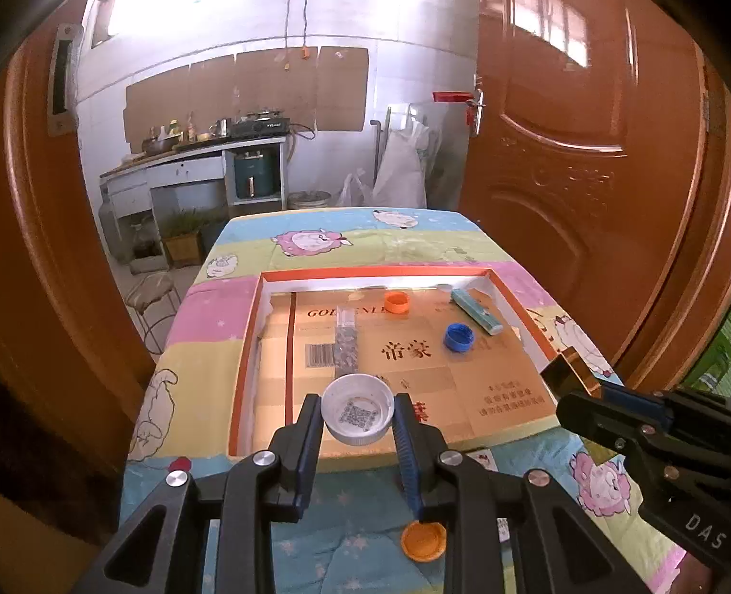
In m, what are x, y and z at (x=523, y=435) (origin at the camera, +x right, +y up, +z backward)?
(0.131, -0.110, -0.197)

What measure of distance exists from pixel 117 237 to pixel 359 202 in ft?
5.42

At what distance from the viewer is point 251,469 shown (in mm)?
67

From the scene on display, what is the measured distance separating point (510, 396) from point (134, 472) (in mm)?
338

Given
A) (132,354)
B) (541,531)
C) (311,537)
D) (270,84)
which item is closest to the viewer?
(541,531)

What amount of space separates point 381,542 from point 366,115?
7.149ft

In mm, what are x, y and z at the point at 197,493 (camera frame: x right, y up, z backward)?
(-46, -53, -57)

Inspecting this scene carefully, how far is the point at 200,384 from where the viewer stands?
22.9 centimetres

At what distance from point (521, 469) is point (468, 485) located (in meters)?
0.18

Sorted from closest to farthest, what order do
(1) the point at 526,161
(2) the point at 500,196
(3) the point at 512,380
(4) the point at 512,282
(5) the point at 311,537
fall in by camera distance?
(5) the point at 311,537, (3) the point at 512,380, (4) the point at 512,282, (1) the point at 526,161, (2) the point at 500,196

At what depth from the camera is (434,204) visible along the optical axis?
160.3 cm

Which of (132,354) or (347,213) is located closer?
(132,354)

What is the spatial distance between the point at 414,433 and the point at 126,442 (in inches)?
9.85

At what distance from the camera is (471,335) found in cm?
28.5

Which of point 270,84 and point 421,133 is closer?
point 421,133

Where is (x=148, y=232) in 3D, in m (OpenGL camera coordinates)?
(-1.411, 0.463, -1.510)

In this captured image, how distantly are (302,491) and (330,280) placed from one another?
0.29 m

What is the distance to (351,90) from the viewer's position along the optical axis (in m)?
1.66

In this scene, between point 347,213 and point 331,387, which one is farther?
point 347,213

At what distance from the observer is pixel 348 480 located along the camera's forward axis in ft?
0.58

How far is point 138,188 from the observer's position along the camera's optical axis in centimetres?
126.1

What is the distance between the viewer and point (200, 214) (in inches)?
65.84

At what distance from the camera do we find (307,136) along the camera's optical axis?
1750mm
